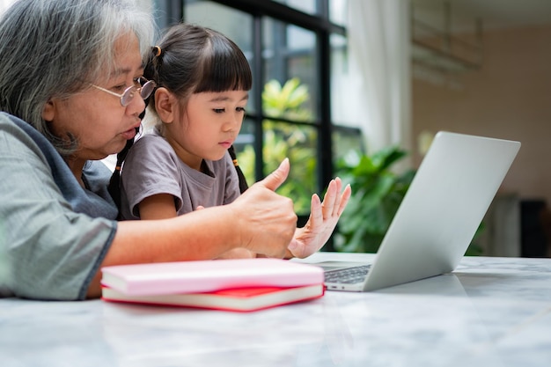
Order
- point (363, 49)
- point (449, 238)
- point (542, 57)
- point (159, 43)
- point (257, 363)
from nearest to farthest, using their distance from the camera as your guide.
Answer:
point (257, 363) < point (449, 238) < point (159, 43) < point (363, 49) < point (542, 57)

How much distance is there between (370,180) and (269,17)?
4.46 ft

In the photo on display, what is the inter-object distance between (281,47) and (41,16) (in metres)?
4.19

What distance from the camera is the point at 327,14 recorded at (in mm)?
5656

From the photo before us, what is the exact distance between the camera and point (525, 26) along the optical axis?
28.3 feet

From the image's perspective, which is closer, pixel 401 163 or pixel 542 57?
pixel 401 163

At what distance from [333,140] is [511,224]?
3168mm

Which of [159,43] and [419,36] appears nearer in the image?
[159,43]

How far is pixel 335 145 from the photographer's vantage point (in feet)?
19.6

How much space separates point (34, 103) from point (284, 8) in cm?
405

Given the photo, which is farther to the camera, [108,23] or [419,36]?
[419,36]

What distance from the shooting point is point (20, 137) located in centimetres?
100

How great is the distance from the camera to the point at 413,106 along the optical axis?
30.2 ft

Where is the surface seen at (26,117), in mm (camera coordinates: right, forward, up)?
(-415, 1153, 110)

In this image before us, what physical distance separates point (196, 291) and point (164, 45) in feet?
2.89

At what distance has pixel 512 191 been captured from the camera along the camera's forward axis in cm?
873

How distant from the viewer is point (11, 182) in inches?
36.3

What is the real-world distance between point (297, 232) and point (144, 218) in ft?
1.09

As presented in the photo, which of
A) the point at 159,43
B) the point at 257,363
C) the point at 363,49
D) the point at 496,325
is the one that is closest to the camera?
the point at 257,363

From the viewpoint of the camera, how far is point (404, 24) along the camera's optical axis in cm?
633

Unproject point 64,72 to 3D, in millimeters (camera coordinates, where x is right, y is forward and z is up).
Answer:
(-352, 1154, 185)

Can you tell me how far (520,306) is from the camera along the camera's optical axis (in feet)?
2.67

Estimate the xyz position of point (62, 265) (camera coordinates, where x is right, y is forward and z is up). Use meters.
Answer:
(-0.27, 0.87, -0.10)
